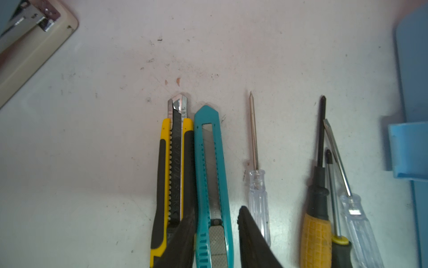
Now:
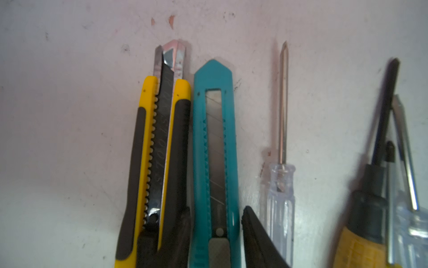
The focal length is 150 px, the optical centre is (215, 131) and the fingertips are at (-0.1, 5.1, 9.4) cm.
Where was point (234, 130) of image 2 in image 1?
[222, 149]
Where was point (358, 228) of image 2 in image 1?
[311, 211]
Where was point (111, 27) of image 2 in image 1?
[138, 87]
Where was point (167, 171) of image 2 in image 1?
[182, 179]
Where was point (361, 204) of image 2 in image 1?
[313, 195]
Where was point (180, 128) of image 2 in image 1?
[188, 149]
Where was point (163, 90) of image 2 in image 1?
[175, 126]
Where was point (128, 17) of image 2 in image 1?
[150, 80]
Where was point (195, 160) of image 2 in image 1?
[197, 171]
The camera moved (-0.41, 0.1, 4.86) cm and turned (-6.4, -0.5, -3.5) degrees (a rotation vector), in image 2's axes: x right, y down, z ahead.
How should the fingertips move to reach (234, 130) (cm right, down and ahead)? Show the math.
In image 1: (222, 149)
Lens distortion: small
Corrected for the turn = (222, 149) rotated by (6.4, 0.5, 3.5) degrees = (223, 133)
Shift in x = 223 − 234 = -11 px
Pixels from centre = 223 − 215 = 8 px
Depth = (focal length × move right − pixels from centre × move ahead) / shift = (150 × (-0.41) − 8 × 4.86) / (-11) = (-61.5 − 38.88) / (-11) = -100.38 / (-11) = 9.1 cm
Right of the camera = (x − centre x) × depth / focal length = (234 − 215) × 9.1 / 150 = 1.2 cm
Down from the camera = (y − centre y) × depth / focal length = (130 − 131) × 9.1 / 150 = -0.1 cm
From the fingertips = (right, down, depth) − fingertips = (1.2, -0.1, 9.1) − (-0.1, 5.1, 9.4) = (1.3, -5.2, -0.3) cm
Between the fingers? no
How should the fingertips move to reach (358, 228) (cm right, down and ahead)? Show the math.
In image 1: (311, 211)
Lens distortion: small
Corrected for the turn = (311, 211) rotated by (6.4, 0.5, 3.5) degrees = (303, 196)
Shift in x = 303 − 358 = -55 px
Pixels from centre = 303 − 215 = 88 px
Depth = (focal length × move right − pixels from centre × move ahead) / shift = (150 × (-0.41) − 88 × 4.86) / (-55) = (-61.5 − 427.68) / (-55) = -489.18 / (-55) = 8.9 cm
Right of the camera ≈ 8.6 cm
Down from the camera ≈ 5.4 cm
From the fingertips = (right, down, depth) − fingertips = (8.6, 5.4, 8.9) − (-0.1, 5.1, 9.4) = (8.7, 0.3, -0.5) cm
Between the fingers? no
